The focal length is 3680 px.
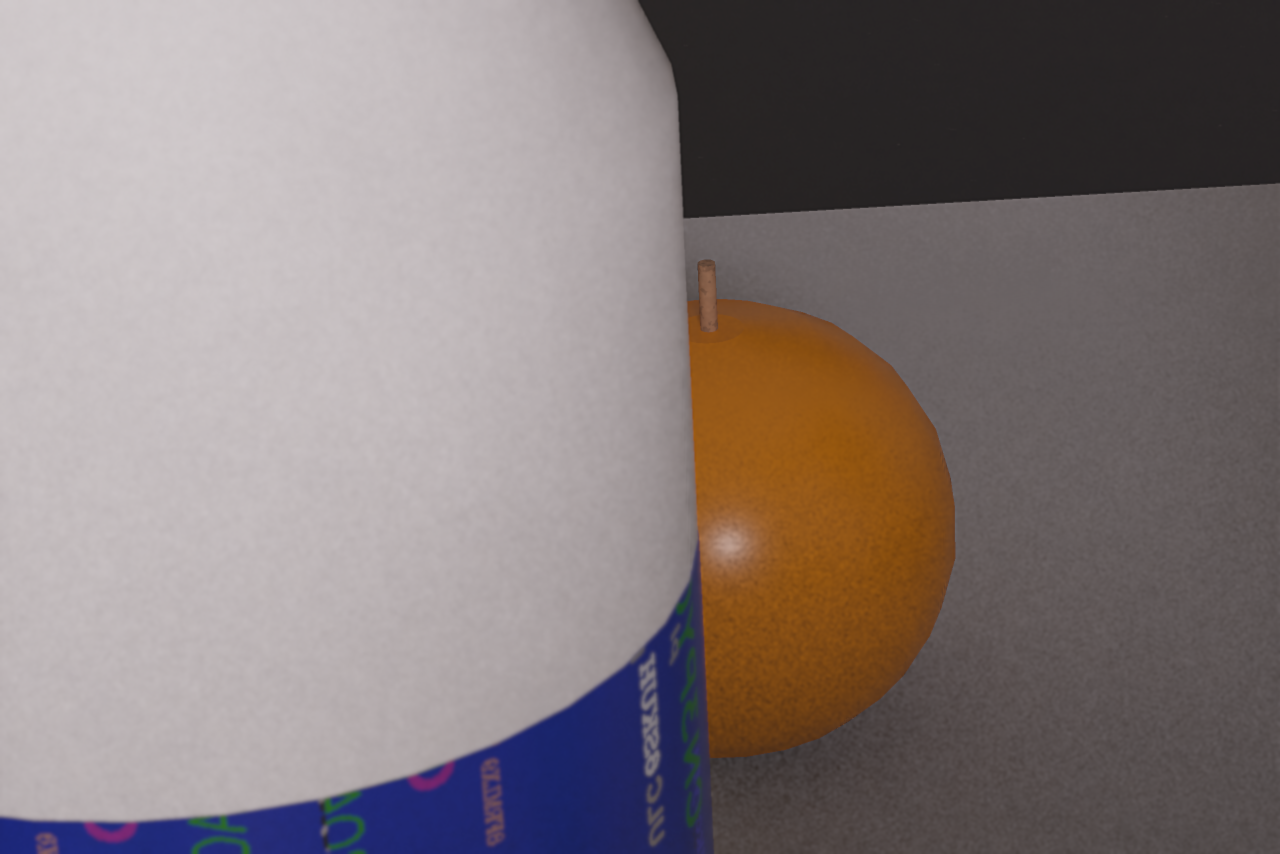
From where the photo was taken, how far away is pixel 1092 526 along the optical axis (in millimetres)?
599

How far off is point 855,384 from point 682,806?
243 mm

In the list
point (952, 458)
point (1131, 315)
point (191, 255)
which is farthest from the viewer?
point (1131, 315)

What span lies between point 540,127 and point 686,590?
44mm

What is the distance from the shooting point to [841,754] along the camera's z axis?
0.539 m

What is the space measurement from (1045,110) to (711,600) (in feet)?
7.202

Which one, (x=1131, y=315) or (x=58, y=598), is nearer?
(x=58, y=598)

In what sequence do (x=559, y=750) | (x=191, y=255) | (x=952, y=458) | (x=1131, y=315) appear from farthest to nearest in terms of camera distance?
(x=1131, y=315), (x=952, y=458), (x=559, y=750), (x=191, y=255)

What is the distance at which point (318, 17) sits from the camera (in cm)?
23.5

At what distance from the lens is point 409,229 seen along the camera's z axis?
0.237m

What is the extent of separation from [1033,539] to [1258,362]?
0.077 metres

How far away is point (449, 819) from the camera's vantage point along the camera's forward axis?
0.255m

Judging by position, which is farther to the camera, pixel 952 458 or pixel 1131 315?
pixel 1131 315

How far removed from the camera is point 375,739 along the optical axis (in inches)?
9.81

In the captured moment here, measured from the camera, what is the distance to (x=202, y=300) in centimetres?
23.3

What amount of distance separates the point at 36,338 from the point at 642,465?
0.049 m

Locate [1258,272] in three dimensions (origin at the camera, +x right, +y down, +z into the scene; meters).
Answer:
(0.115, -0.029, 0.685)

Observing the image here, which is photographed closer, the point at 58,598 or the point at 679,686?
the point at 58,598

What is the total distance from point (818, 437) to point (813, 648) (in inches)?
1.15

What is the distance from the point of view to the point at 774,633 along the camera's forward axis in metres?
0.506

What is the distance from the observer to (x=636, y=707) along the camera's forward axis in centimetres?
26.6

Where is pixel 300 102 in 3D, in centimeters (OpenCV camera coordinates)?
(-2.2, -2.1, 23.4)

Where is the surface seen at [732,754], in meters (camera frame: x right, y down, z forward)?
(0.013, 0.047, 0.526)
